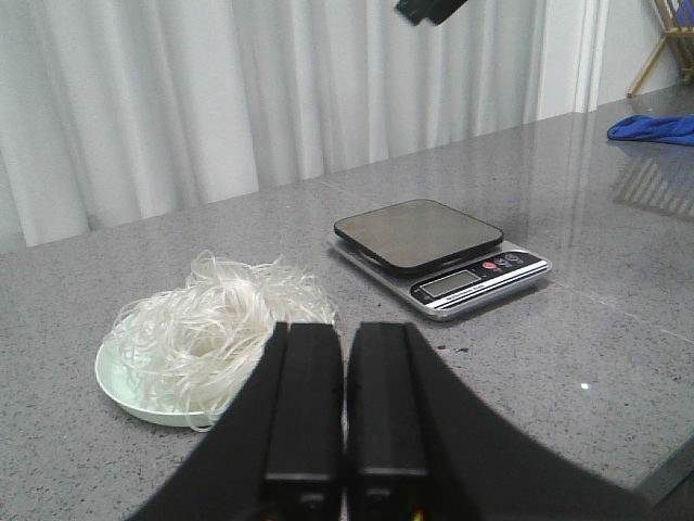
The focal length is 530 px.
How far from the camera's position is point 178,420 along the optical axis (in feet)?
1.155

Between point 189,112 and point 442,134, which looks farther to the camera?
point 442,134

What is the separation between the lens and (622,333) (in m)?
0.428

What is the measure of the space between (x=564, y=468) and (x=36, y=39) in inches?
29.87

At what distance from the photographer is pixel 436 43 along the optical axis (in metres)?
0.956

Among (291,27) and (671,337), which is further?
(291,27)

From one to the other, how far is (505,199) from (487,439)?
0.690 metres

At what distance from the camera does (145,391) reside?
1.218 ft

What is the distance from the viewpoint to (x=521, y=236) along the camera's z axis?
2.014 ft

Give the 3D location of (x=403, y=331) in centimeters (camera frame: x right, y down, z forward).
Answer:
(1.2, 2.0, 11.1)

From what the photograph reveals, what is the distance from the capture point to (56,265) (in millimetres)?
634

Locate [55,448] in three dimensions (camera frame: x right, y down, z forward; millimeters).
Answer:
(-193, 140, 354)

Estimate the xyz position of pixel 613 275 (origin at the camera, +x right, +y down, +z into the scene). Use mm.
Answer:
(255, 37, 515)

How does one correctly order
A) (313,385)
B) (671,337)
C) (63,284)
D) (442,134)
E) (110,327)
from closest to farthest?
(313,385)
(671,337)
(110,327)
(63,284)
(442,134)

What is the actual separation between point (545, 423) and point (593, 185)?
0.503m

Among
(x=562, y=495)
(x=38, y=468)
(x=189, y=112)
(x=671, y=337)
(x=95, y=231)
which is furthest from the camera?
(x=189, y=112)

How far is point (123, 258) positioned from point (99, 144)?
0.194 metres

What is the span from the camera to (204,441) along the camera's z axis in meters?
0.075

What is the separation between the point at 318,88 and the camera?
86.7 centimetres

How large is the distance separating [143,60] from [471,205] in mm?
479

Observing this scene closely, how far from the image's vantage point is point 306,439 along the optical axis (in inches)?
3.09

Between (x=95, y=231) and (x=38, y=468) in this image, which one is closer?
(x=38, y=468)

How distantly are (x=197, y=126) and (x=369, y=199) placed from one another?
27.8cm
